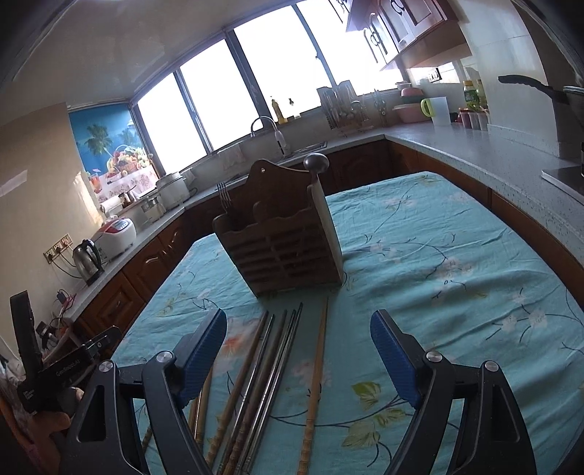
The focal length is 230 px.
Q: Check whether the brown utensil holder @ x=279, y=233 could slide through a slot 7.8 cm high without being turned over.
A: No
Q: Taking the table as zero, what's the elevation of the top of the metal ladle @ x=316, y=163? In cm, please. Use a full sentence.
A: The top of the metal ladle @ x=316, y=163 is 15.9 cm above the table.
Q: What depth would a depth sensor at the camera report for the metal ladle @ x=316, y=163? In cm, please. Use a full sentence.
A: Relative to the camera, the metal ladle @ x=316, y=163 sits at a depth of 28.4 cm.
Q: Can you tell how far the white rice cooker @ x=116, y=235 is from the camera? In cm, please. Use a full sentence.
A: Seen from the camera, the white rice cooker @ x=116, y=235 lies at a depth of 99.1 cm.
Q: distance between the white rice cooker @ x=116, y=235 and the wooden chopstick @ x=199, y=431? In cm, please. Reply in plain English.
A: Straight-line distance, the white rice cooker @ x=116, y=235 to the wooden chopstick @ x=199, y=431: 128.1 cm.
